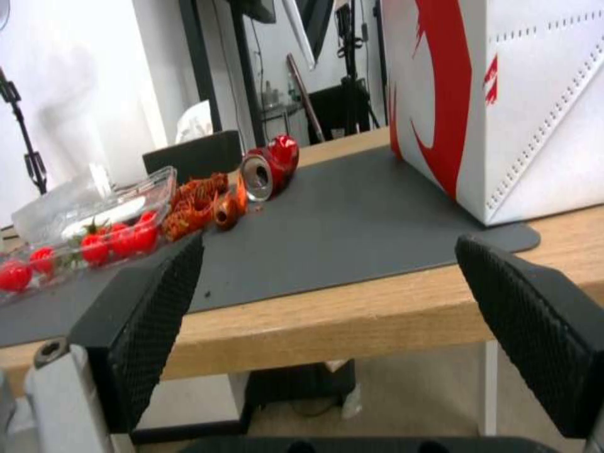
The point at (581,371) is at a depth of 0.068 m.
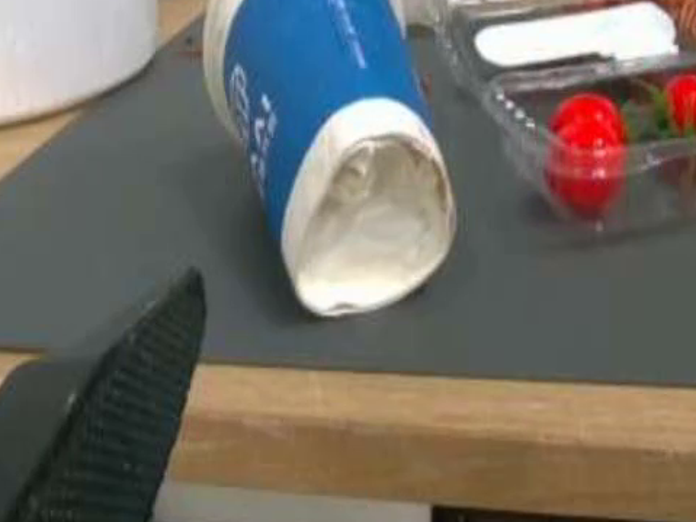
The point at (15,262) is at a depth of 0.290 m.
